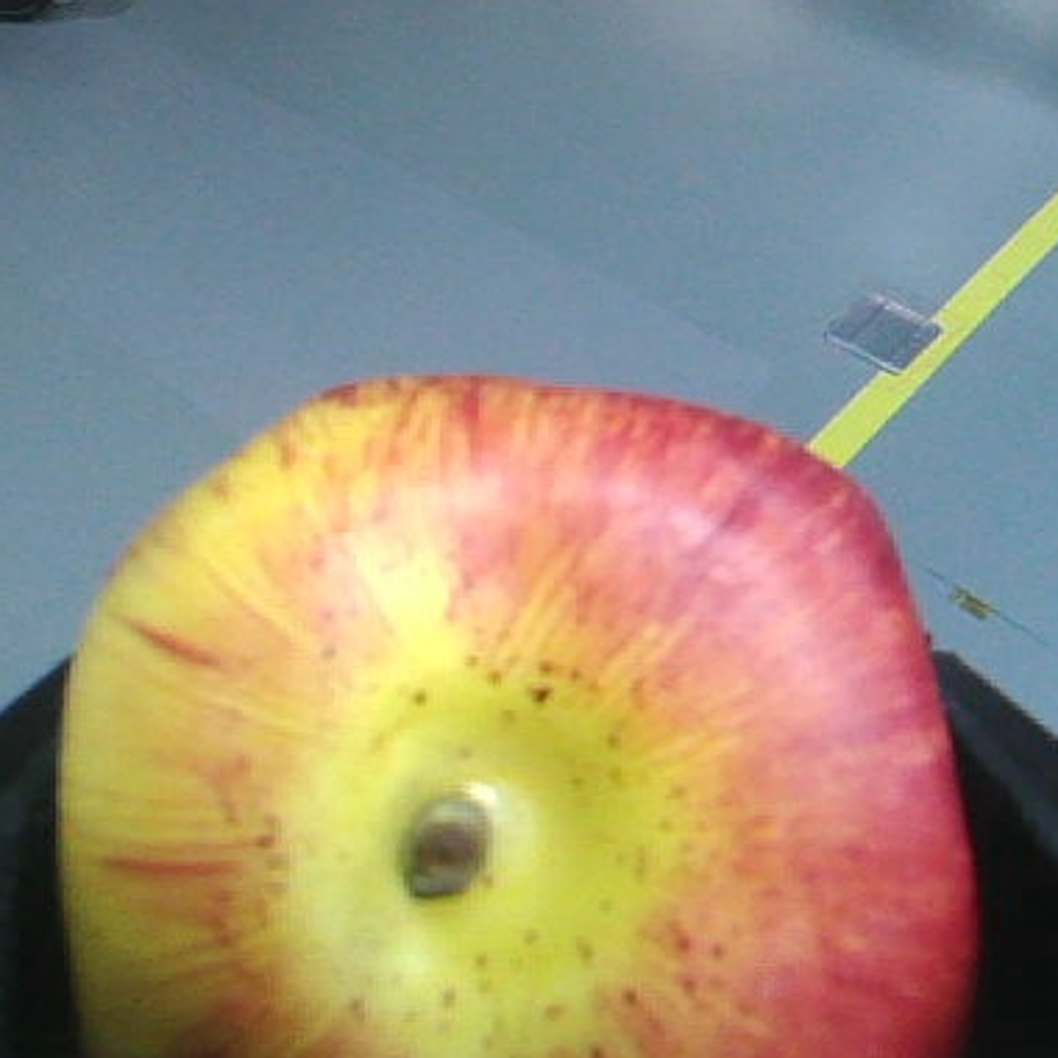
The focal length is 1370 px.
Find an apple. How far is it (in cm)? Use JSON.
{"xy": [510, 750], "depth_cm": 9.4}
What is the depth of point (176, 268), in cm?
194.8
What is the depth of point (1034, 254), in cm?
189.8
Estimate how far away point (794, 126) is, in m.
2.132
